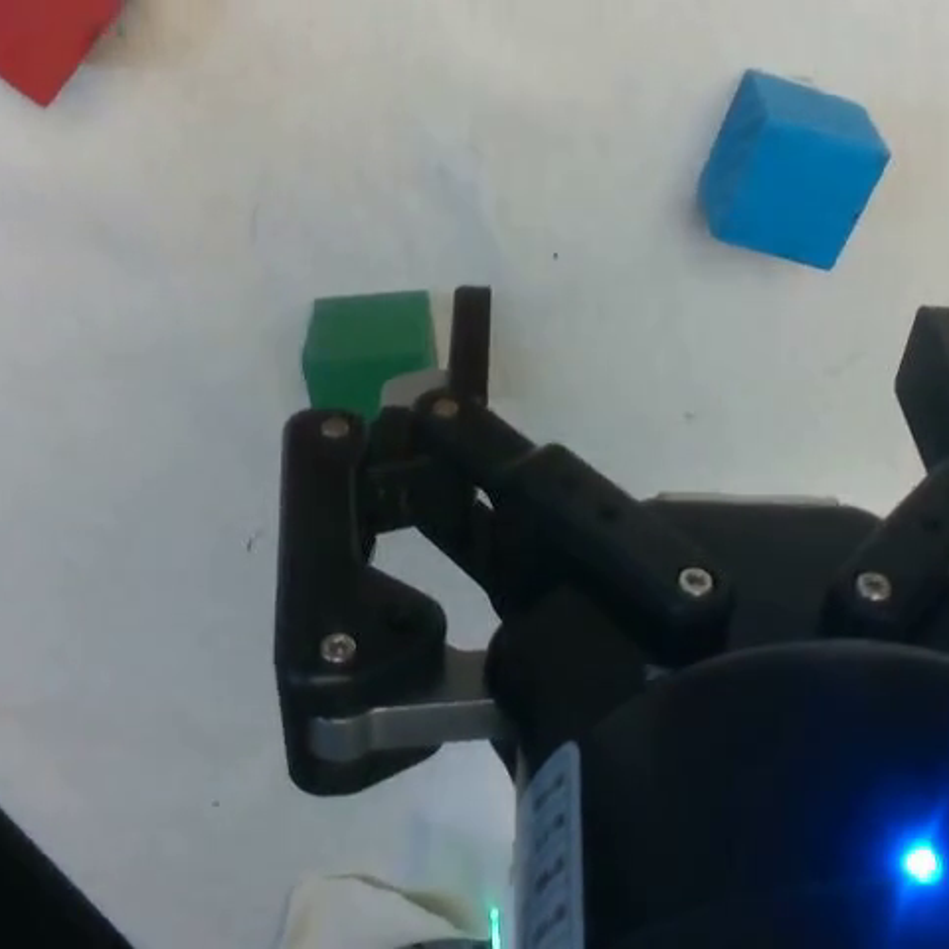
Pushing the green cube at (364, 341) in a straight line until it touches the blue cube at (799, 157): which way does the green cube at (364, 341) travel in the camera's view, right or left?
right

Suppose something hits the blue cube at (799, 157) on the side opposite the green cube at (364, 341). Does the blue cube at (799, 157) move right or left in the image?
left

